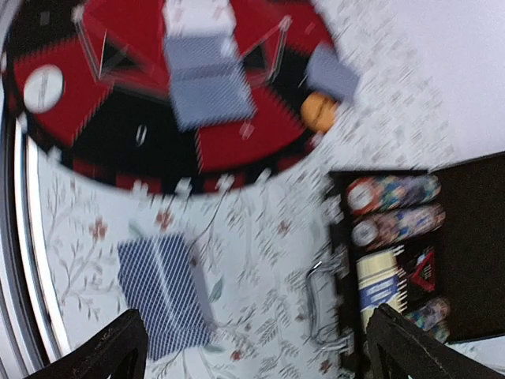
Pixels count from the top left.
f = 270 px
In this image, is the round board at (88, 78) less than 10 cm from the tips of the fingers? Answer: No
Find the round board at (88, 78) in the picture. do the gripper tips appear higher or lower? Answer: Lower
